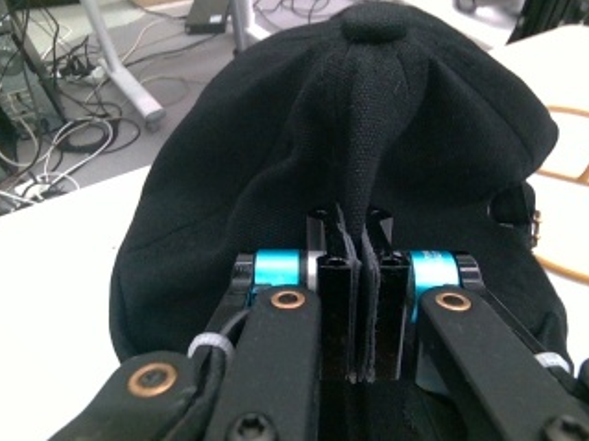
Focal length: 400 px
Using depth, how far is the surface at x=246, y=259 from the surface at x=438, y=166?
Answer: 64 millimetres
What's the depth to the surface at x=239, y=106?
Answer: 118 millimetres
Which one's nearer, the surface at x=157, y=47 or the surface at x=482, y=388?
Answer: The surface at x=482, y=388
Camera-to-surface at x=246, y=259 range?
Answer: 91 millimetres
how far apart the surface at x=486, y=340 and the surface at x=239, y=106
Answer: 90 millimetres
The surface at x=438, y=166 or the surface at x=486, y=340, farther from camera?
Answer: The surface at x=438, y=166
